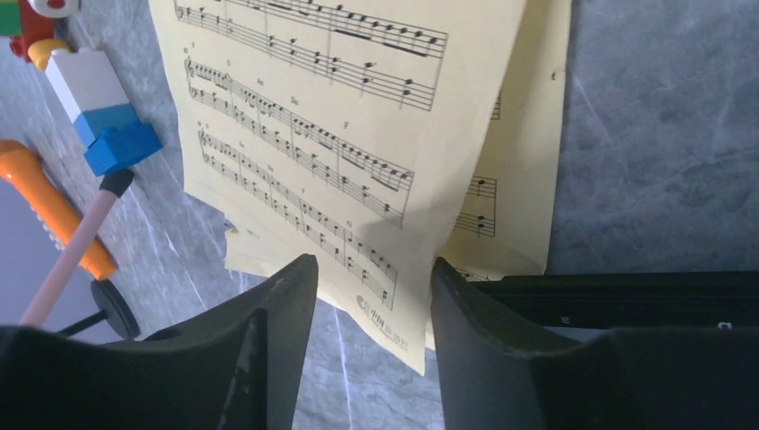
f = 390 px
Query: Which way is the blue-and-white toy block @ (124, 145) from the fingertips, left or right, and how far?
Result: From here, 174 millimeters to the left.
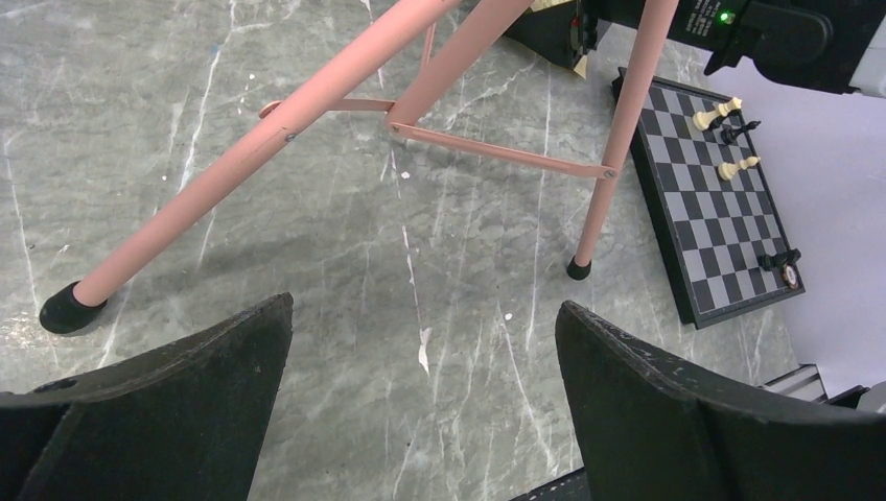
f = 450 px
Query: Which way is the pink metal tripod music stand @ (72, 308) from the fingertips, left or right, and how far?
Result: From here, 166 millimeters to the left.
